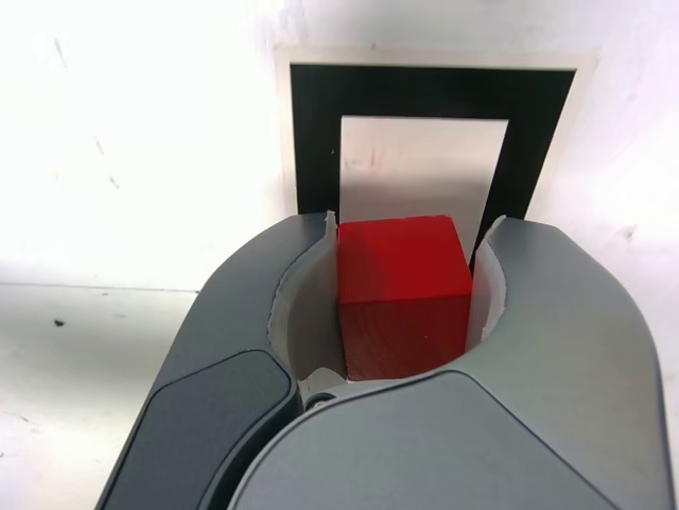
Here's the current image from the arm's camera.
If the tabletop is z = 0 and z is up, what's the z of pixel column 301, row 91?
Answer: Its height is 0.0 cm.
